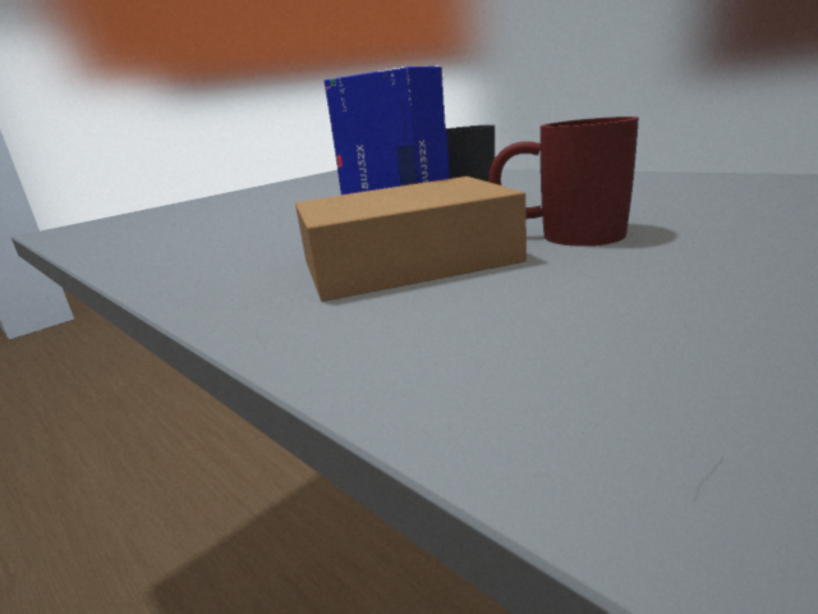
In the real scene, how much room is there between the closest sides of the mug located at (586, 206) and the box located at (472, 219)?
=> 0.006 m.
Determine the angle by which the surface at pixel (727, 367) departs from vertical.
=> 90 deg.
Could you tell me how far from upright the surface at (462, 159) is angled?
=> 4 deg.
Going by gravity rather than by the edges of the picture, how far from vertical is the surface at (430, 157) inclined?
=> 0 deg.
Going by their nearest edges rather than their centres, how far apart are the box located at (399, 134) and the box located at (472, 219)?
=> 0.005 m.
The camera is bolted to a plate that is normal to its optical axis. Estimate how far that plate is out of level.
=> 68 deg.
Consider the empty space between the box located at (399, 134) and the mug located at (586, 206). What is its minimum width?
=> 0.061 m.
